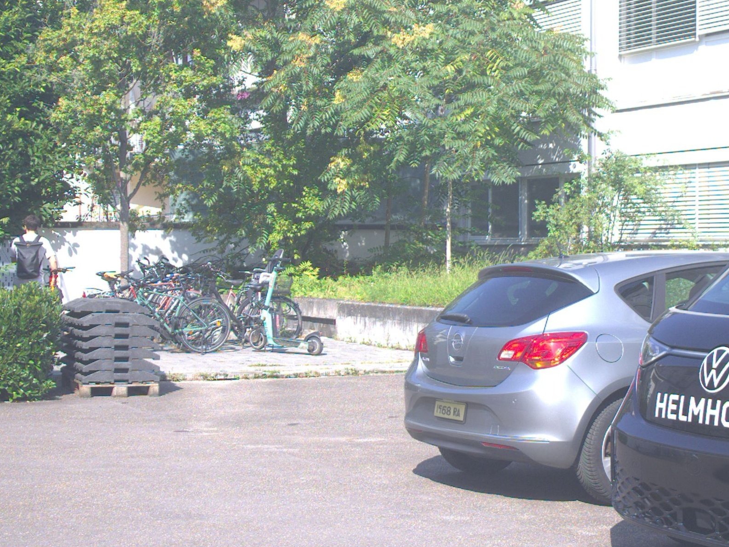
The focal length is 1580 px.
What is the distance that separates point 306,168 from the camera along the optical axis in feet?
82.1

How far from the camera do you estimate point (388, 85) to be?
22.5 m

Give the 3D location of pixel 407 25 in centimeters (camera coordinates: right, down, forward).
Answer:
(66, -376, 2410)

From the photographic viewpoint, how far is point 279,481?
34.4 feet

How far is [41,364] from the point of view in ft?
50.2

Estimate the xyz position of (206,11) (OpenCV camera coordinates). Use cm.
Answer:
(-241, -395, 2401)

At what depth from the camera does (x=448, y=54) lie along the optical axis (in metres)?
23.5

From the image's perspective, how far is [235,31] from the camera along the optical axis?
2526cm

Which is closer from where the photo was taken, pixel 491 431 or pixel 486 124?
pixel 491 431

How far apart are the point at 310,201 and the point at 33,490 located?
16870mm

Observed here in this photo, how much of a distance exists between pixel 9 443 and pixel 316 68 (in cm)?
1295

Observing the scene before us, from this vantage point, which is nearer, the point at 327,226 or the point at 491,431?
the point at 491,431

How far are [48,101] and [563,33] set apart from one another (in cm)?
967

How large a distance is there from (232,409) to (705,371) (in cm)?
861

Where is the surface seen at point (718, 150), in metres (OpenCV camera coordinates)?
(5.37, -1.86, 24.09)

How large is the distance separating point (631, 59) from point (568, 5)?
2.31 metres

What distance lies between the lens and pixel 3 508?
9.14m

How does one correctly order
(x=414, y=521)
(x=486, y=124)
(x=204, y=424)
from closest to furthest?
(x=414, y=521) < (x=204, y=424) < (x=486, y=124)

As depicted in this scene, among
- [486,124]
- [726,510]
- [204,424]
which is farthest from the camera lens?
[486,124]

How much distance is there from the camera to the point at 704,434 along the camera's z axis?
7018 mm

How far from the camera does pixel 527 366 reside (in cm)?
919

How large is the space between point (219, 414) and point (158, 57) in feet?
40.7
